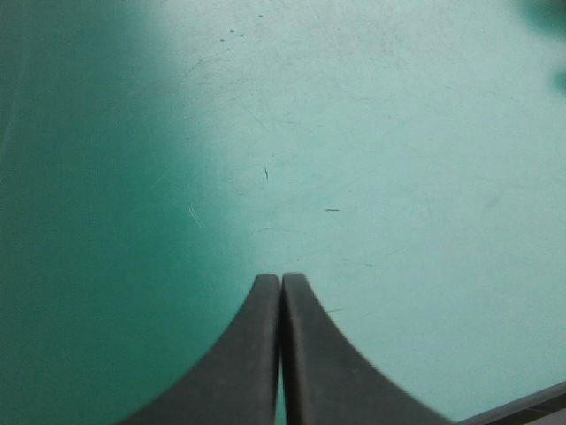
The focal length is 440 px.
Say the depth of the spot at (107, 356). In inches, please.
9.2 in
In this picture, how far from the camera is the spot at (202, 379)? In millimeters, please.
70 mm
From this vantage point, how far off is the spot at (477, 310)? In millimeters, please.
233 mm
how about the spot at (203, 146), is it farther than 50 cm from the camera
No
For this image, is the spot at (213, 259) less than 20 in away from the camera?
Yes
